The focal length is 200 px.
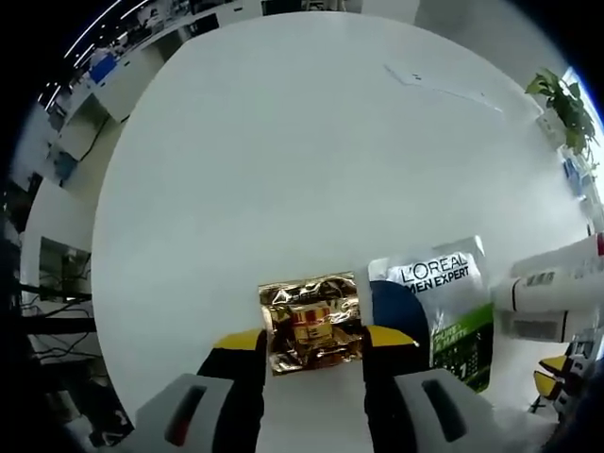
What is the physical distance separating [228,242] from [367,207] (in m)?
0.10

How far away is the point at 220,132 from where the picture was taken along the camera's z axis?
16.1 centimetres

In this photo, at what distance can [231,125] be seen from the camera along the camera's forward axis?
0.16 m

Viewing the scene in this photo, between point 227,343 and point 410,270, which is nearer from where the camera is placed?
point 227,343

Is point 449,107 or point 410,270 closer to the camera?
point 410,270

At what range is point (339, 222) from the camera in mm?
137

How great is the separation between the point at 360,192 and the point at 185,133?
0.19 m

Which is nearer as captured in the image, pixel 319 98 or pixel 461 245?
pixel 461 245

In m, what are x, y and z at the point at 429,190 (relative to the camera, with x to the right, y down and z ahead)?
(0.101, -0.041, 0.144)

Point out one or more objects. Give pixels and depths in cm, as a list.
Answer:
- gold sachet (311, 322): 11.8 cm
- tabletop (283, 170): 14.8 cm

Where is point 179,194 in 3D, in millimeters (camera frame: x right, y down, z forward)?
(-115, -38, 145)

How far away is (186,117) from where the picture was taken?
6.72 inches

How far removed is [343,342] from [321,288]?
0.127ft

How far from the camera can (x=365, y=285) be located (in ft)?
0.42

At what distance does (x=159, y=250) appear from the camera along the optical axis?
13.3 cm

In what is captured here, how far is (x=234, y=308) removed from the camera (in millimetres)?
123

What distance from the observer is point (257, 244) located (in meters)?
0.13

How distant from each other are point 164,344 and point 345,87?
31.2cm
